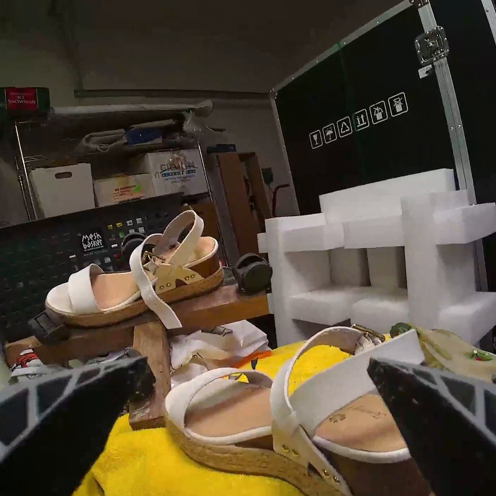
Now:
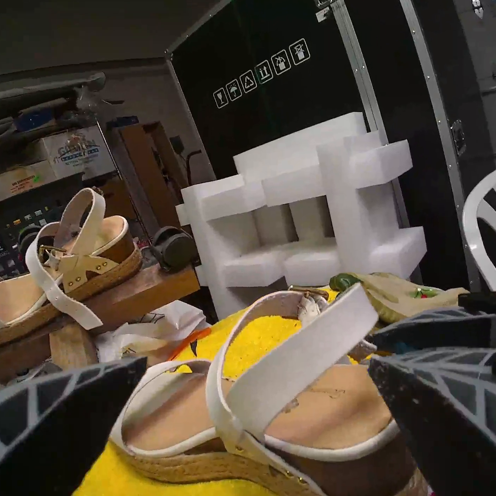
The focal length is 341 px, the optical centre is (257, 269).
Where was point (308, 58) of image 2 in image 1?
[406, 111]
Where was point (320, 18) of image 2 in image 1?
[422, 74]
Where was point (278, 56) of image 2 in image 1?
[376, 106]
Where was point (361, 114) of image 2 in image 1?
[452, 171]
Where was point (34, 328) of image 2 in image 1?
[123, 318]
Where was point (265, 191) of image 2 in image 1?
[345, 233]
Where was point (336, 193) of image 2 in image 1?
[415, 245]
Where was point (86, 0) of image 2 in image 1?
[204, 31]
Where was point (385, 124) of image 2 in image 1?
[476, 185]
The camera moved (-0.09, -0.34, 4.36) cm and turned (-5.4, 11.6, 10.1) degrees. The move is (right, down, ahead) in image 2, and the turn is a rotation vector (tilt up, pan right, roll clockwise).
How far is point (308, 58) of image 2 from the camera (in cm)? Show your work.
Match in image 1: (406, 111)
Lens distortion: too large to triangulate
Depth by eye ~ 110.0 cm
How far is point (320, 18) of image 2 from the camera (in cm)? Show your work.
Match in image 1: (422, 74)
Lens distortion: too large to triangulate
Depth by eye ~ 101.3 cm
